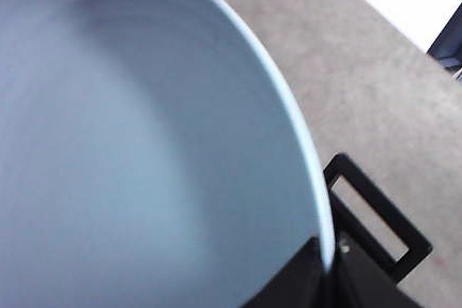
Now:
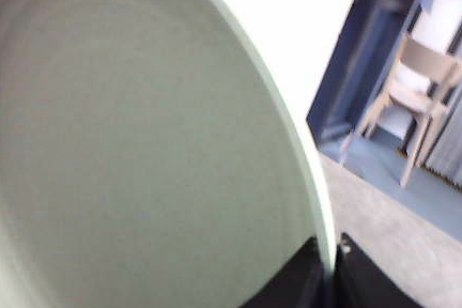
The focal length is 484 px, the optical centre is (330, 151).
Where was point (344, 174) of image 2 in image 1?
out of view
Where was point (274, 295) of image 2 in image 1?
on the gripper
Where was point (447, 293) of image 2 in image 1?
out of view
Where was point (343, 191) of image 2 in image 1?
out of view
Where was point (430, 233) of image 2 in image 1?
out of view
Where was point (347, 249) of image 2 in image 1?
on the gripper
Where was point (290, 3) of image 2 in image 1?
out of view
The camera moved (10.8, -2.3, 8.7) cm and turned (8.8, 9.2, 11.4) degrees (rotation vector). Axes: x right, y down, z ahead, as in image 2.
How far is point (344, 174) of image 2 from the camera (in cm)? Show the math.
Match in image 1: out of view, so can't triangulate
Depth by eye ≈ 88.5 cm
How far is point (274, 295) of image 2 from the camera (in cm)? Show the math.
Match in image 1: it moves with the camera, so can't triangulate
Depth by eye ≈ 9.5 cm
